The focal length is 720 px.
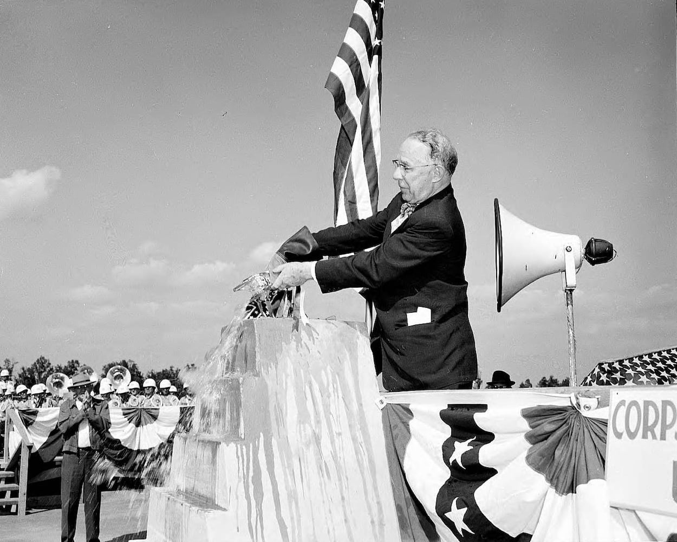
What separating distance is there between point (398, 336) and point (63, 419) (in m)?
6.57

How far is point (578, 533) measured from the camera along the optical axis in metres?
2.08

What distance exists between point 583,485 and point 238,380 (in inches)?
47.3

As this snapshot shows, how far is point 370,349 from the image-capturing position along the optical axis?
115 inches

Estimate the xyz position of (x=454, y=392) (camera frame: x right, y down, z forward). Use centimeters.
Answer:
(40, 42, 251)

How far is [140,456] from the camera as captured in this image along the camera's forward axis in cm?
1229

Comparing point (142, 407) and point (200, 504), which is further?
point (142, 407)

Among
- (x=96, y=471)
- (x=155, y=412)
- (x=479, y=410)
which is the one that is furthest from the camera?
(x=155, y=412)

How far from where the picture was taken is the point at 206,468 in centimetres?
262

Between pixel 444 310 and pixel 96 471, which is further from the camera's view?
pixel 96 471

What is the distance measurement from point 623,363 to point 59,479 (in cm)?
928

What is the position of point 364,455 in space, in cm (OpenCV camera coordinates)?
(10, 69, 269)

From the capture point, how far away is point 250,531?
2.44m

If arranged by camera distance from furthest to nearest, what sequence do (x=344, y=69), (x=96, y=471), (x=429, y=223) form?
(x=96, y=471)
(x=344, y=69)
(x=429, y=223)

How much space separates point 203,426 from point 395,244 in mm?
1038

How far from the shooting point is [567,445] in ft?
7.17

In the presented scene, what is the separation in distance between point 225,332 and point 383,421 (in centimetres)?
73

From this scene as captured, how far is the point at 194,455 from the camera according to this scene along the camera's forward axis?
2770mm

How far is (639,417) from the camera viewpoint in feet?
6.46

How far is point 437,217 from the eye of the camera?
9.70 feet

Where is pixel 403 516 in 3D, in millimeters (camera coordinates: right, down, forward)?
(242, 920, 2701)

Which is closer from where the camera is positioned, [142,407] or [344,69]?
[344,69]

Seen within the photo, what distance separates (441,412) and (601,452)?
0.61 metres
